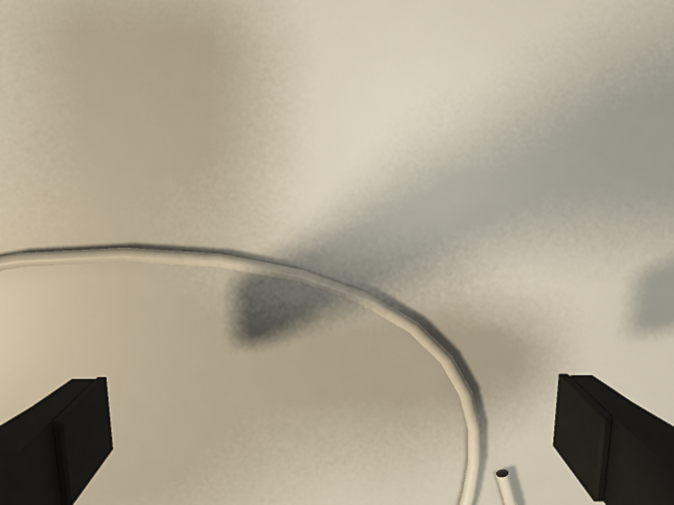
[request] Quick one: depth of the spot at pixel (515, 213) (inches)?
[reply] 5.1
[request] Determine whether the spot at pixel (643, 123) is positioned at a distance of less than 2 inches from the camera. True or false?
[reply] false
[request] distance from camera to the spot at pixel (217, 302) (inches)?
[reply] 5.2
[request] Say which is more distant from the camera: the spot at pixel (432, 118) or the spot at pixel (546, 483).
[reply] spot at pixel (546, 483)
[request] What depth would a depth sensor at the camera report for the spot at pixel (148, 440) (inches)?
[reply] 5.5
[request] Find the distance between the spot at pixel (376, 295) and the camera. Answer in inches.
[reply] 5.2
